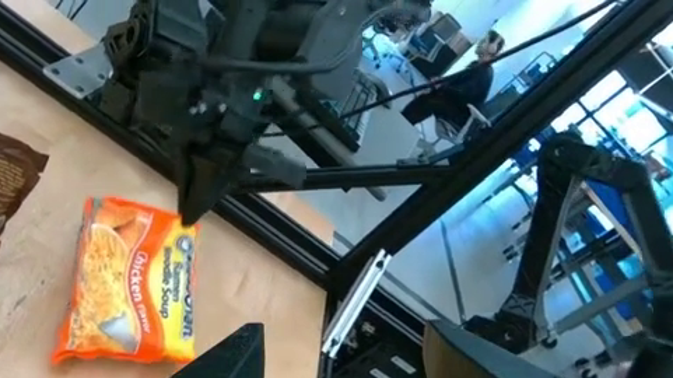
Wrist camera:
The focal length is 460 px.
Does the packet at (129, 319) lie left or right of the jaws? left
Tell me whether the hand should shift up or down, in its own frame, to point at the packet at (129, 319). down
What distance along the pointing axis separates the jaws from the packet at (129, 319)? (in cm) 22.7 cm
